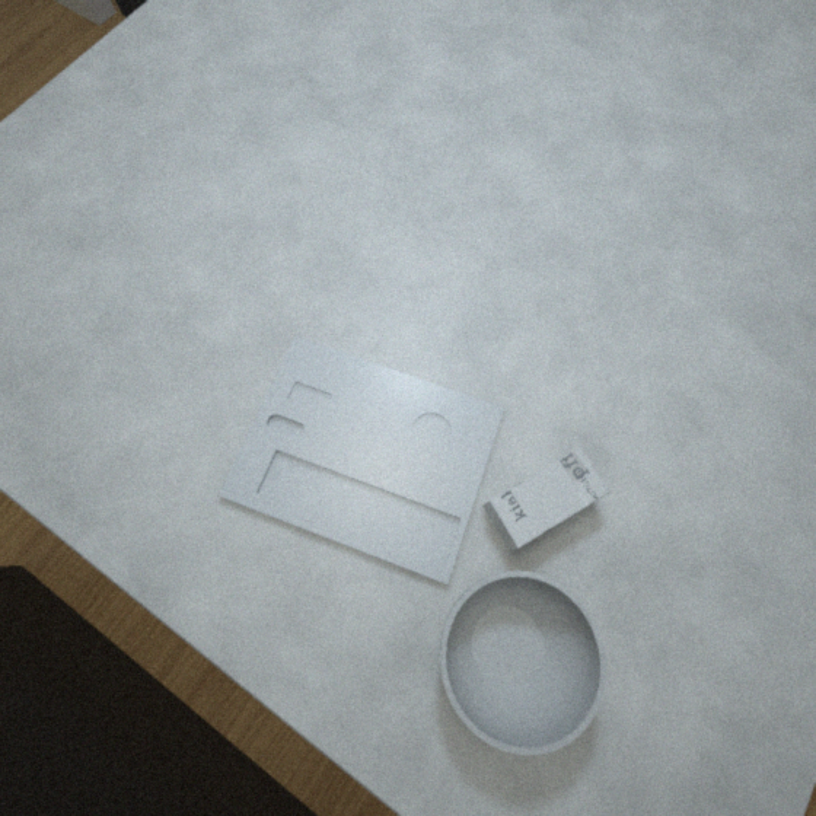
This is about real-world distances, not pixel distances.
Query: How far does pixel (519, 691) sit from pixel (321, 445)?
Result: 0.251 m.
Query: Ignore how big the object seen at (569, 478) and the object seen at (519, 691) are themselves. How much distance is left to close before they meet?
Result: 0.017 m.
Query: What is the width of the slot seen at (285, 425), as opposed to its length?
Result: 0.014 m.
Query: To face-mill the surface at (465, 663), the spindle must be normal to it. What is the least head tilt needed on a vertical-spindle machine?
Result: 49 deg.
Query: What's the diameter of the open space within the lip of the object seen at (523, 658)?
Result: 0.106 m.
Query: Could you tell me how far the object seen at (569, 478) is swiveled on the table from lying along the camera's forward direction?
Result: 59 deg.
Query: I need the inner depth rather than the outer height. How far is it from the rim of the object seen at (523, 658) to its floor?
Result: 0.052 m.
